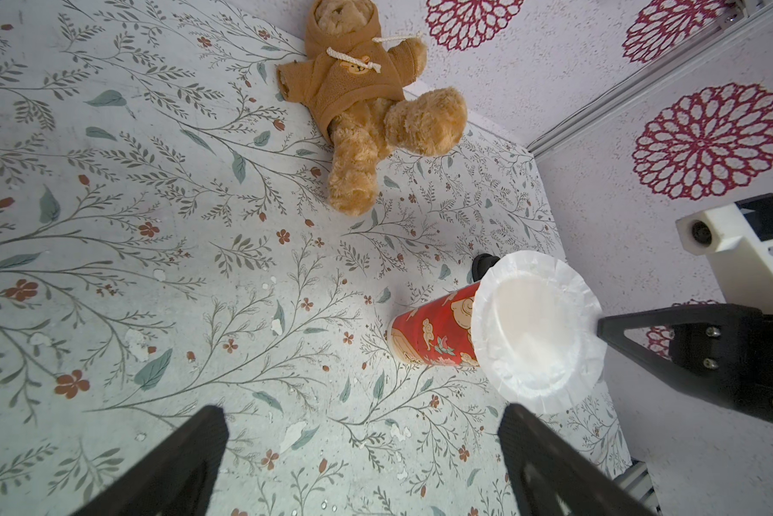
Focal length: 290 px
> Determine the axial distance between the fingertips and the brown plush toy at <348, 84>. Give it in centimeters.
35.2 centimeters.
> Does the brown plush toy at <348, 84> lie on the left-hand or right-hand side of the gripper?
Left.
